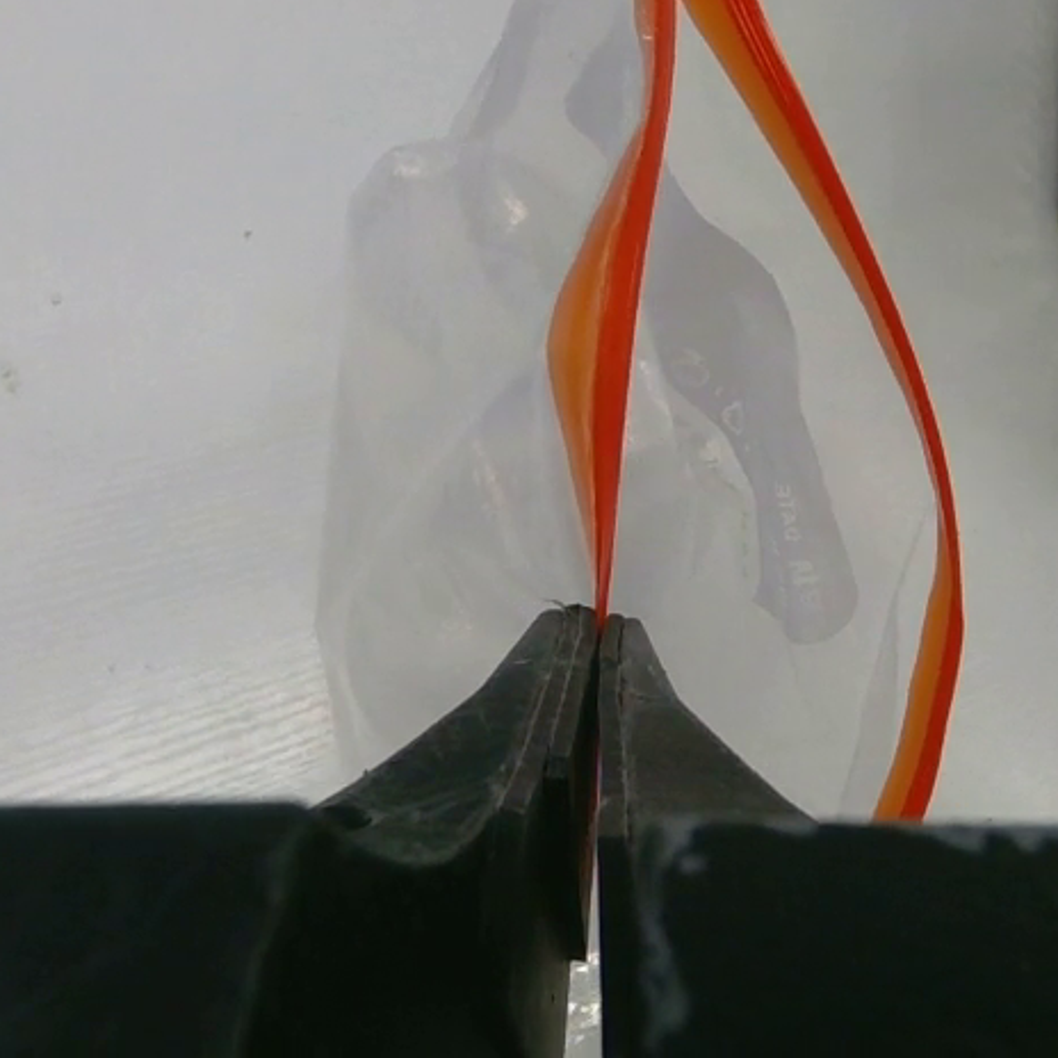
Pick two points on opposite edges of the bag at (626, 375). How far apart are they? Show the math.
Real size ≈ 25.8 cm
Edge pixels: (343, 353), (927, 400)
Apparent size = √((927 - 343)² + (400 - 353)²) = 586 px
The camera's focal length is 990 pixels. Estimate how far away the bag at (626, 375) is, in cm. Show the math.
Distance = focal length × real size / apparent size = 990 × 25.8 / 586 = 43.6 cm
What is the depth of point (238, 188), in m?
0.406
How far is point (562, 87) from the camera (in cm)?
45.4
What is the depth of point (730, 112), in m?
0.480
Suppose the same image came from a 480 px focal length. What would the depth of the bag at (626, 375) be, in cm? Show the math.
Distance = focal length × real size / apparent size = 480 × 25.8 / 586 = 21.1 cm
